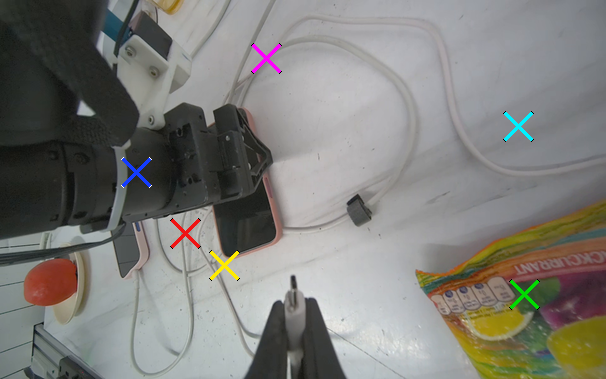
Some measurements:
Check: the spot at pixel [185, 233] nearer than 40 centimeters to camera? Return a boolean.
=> True
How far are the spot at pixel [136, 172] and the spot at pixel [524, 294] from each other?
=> Approximately 23.5 centimeters
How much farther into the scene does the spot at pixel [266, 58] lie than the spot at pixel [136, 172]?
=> Approximately 11.5 centimeters
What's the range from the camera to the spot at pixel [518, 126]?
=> Approximately 14.2 centimeters
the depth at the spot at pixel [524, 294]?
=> Approximately 11.8 centimeters
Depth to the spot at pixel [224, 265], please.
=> Approximately 25.6 centimeters
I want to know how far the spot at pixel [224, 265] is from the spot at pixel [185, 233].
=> Approximately 8.3 centimeters
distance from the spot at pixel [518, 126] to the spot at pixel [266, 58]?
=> Approximately 23.3 centimeters
